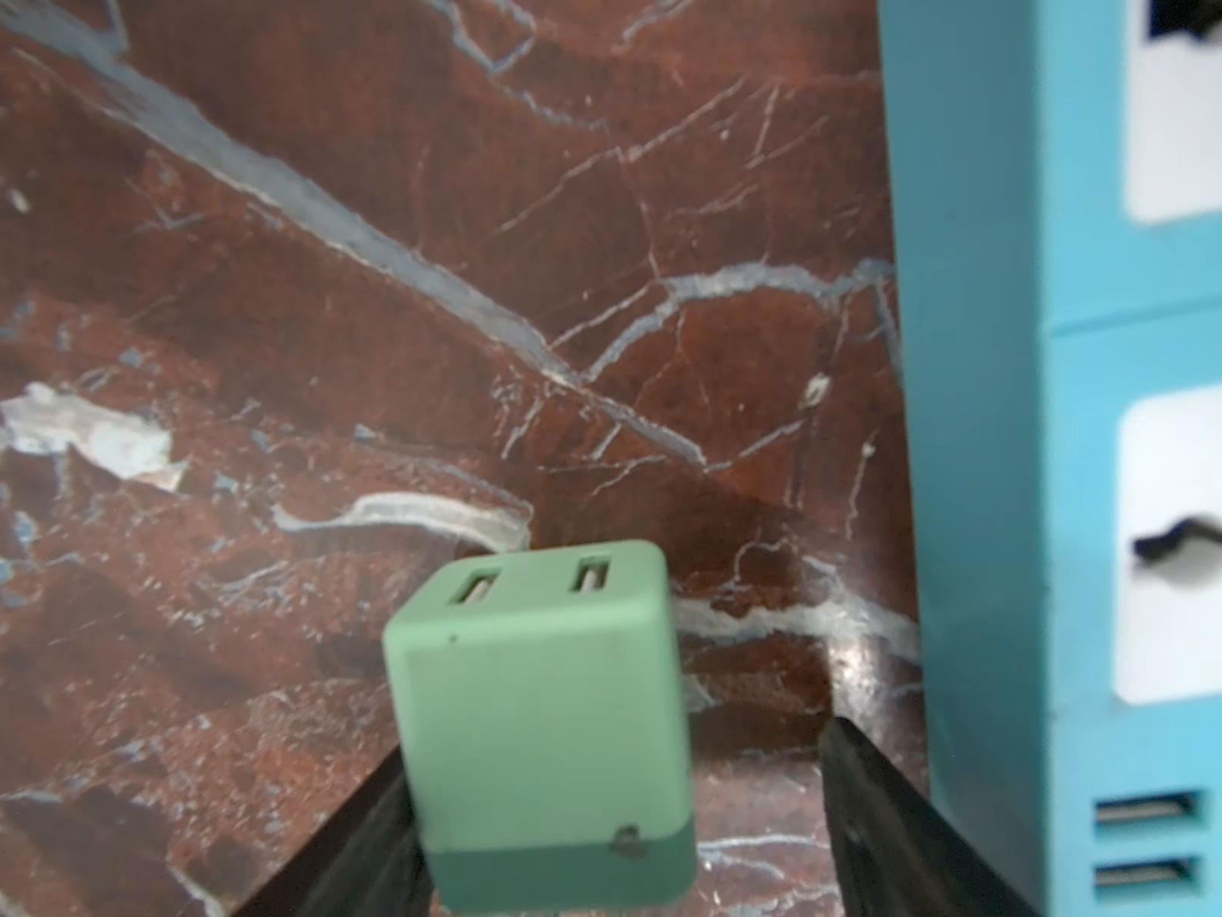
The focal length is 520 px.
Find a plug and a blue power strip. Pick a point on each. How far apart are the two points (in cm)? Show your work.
Plug: at (540, 715), depth: about 6.9 cm
Blue power strip: at (1016, 476), depth: about 5.9 cm
Difference in the image plane: about 6.4 cm
Depth difference = 6.9 - 5.9 = 1.0 cm
Distance = sqrt(difference in the image plane^2 + depth difference^2) = sqrt(6.4^2 + 1.0^2) = 6.5 cm
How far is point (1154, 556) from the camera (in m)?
0.06
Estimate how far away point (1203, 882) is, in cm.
6.5
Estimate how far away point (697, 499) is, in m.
0.09
